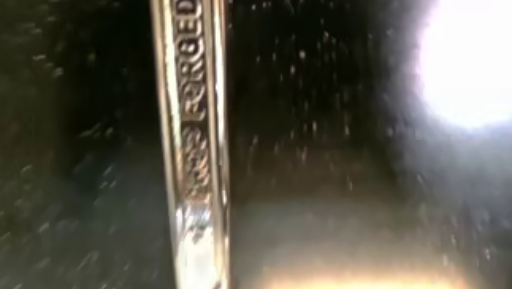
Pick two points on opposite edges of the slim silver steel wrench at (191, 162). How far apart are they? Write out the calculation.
Actual size ≈ 1.3 cm
Edge pixels: (163, 165), (229, 160)
Size in the image = sqrt((229 - 163)^2 + (165 - 160)^2) = 66 px
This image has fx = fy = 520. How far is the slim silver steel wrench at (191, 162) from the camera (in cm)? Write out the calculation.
Distance = focal length * actual size / size in the image = 520 * 1.3 / 66 = 10.2 cm
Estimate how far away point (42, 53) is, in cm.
9.6
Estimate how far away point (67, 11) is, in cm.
9.2
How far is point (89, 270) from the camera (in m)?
0.120
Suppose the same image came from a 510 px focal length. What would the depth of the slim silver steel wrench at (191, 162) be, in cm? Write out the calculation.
Distance = focal length * actual size / size in the image = 510 * 1.3 / 66 = 10.0 cm
